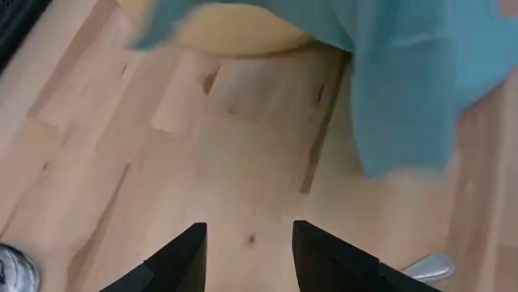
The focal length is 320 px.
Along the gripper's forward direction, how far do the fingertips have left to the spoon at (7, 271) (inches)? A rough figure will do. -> Approximately 5 in
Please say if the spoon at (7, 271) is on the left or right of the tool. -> Left
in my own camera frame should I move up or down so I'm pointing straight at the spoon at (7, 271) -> Down
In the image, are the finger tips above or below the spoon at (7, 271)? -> Above
